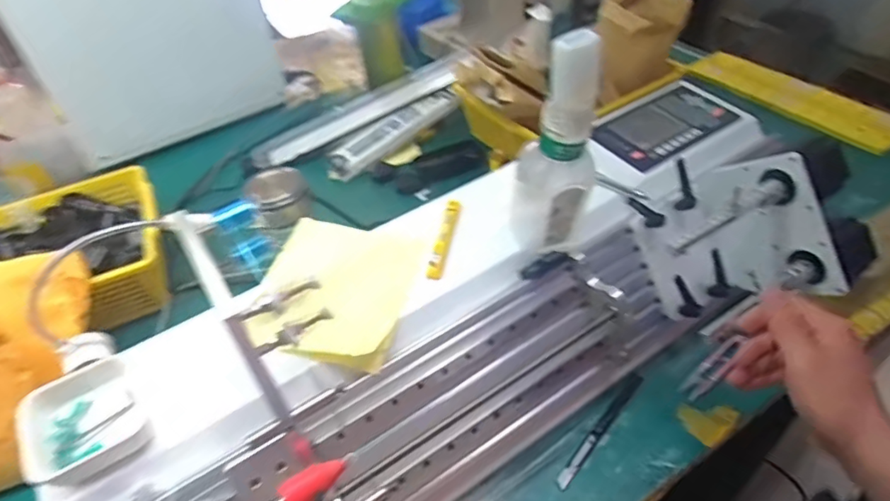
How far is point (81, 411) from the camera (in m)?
0.395
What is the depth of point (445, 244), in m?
0.537
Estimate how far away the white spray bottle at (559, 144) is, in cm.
47.4
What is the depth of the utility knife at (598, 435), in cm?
54.6
